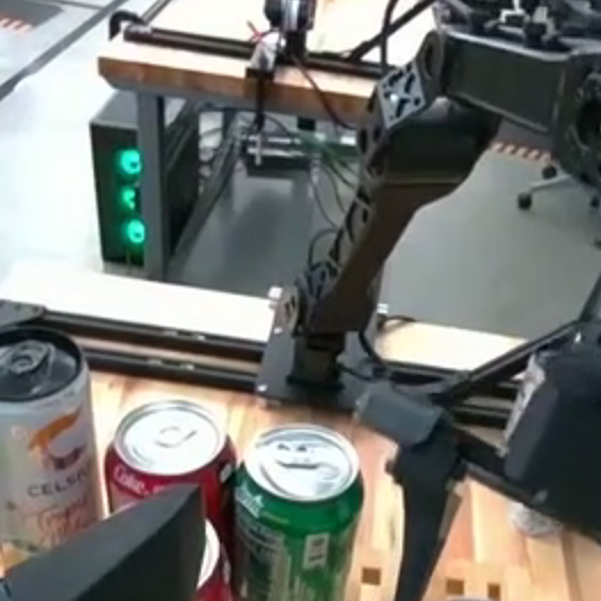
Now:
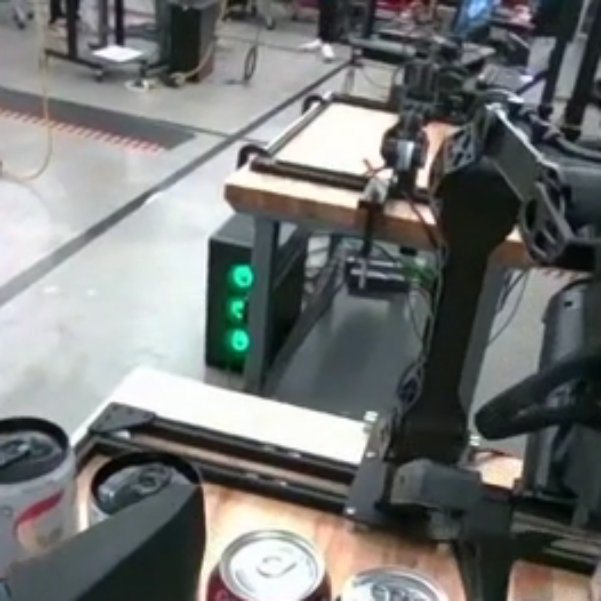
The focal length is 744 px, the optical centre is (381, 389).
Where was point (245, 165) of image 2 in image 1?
[118, 35]
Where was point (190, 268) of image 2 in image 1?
[73, 157]
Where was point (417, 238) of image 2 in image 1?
[312, 108]
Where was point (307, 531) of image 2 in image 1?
[220, 412]
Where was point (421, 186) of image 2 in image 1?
[312, 50]
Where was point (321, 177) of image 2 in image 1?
[203, 44]
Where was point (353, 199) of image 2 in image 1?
[240, 68]
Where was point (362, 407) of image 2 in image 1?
[265, 284]
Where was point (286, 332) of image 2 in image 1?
[185, 219]
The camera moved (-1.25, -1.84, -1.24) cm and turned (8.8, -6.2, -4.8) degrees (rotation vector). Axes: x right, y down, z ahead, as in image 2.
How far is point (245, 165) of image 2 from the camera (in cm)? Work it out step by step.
Same point in image 1: (118, 35)
Lens distortion: small
Corrected for the turn = (118, 35) rotated by (-8.8, 6.2, 4.8) degrees = (241, 159)
Shift in y = 159 - 165 = -6 px, too small to triangulate
Depth by eye ~ 182.8 cm
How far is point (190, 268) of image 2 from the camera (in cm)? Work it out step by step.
Same point in image 1: (73, 157)
Lens distortion: small
Corrected for the turn = (73, 157) rotated by (-8.8, 6.2, 4.8) degrees = (187, 264)
Shift in y = 264 - 268 = -4 px, too small to triangulate
Depth by eye ~ 314.0 cm
